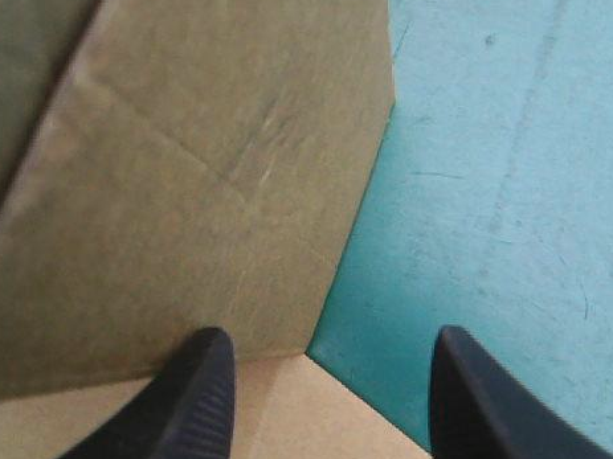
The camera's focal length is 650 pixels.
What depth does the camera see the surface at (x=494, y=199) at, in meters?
0.237 m
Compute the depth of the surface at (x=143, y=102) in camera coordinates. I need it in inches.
3.2 in
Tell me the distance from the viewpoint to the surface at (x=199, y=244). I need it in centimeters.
11.1 cm
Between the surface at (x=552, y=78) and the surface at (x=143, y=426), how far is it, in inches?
8.1 in
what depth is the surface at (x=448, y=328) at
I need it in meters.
0.118 m
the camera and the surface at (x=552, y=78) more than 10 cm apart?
Yes
